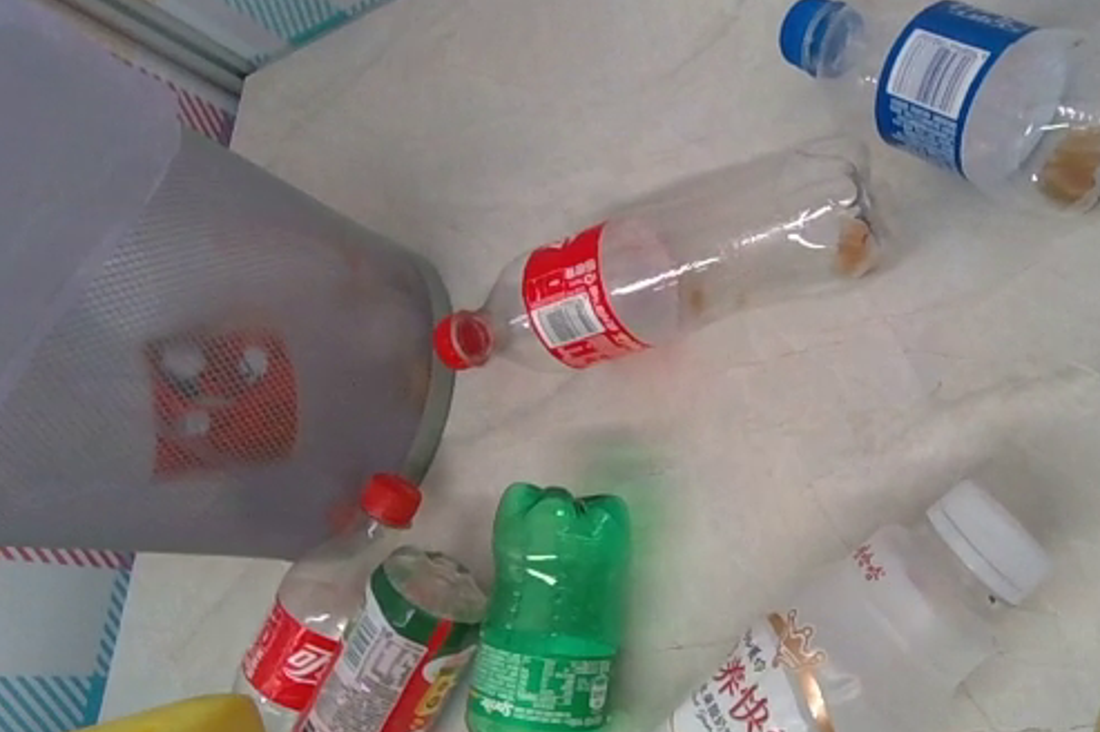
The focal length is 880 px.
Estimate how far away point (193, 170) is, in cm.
37.9
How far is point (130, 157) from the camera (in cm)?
35.0
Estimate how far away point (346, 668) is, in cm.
40.7
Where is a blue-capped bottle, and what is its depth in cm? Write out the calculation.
Location: (1034, 112)
Endpoints: (945, 167), (985, 11)
Span in the image = √((985 - 945)² + (167 - 11)²) = 161 px
Real span ≈ 5.5 cm
Distance = focal length × real span / span in the image = 880 × 5.5 / 161 = 30.1 cm
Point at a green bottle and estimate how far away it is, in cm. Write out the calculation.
Location: (552, 628)
Endpoints: (477, 672), (607, 691)
Span in the image = √((607 - 477)² + (691 - 672)²) = 131 px
Real span ≈ 5.5 cm
Distance = focal length × real span / span in the image = 880 × 5.5 / 131 = 36.9 cm
